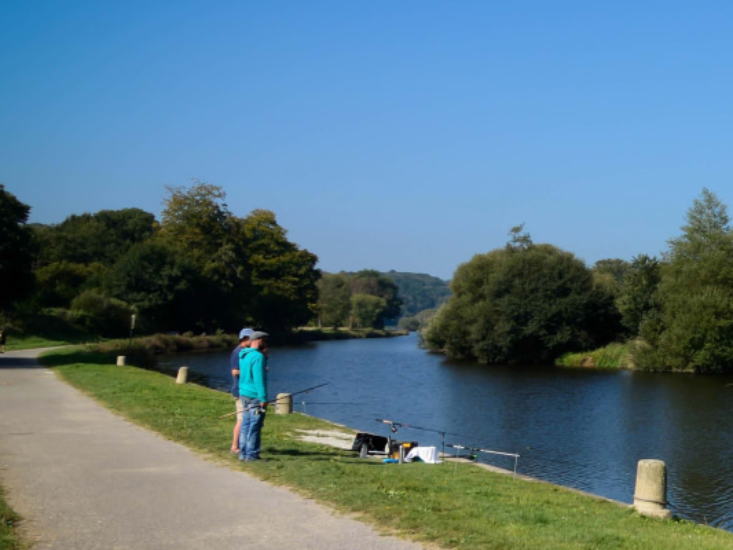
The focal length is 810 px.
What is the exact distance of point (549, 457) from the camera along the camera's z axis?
1971 centimetres

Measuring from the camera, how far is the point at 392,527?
755 cm

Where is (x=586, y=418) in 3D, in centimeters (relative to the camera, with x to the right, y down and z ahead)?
(733, 479, 2679)

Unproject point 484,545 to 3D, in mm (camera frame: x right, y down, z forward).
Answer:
(1018, 2325, 6930)

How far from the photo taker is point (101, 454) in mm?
11304

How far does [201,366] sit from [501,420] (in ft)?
76.1

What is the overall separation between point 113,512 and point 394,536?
2775mm

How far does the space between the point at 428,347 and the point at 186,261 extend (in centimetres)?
2354

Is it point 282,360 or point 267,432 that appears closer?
point 267,432

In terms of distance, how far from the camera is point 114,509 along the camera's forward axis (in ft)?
26.2

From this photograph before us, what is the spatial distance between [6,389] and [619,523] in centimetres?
1656

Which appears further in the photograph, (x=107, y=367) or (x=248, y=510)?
(x=107, y=367)

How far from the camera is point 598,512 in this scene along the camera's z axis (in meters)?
10.1

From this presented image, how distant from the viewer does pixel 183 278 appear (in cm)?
6851

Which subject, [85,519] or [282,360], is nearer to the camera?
[85,519]

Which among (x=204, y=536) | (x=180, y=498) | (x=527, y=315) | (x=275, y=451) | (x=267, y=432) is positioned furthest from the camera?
(x=527, y=315)

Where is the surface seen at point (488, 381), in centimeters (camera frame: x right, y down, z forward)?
(629, 548, 4140)

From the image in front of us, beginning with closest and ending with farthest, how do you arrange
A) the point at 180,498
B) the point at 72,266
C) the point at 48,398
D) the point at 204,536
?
the point at 204,536 → the point at 180,498 → the point at 48,398 → the point at 72,266

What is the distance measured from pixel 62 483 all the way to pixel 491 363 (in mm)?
48079

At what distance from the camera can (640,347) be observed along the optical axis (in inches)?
1914

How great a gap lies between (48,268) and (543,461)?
5625 cm

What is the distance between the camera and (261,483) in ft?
31.5

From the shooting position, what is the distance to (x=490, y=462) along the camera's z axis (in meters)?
18.8
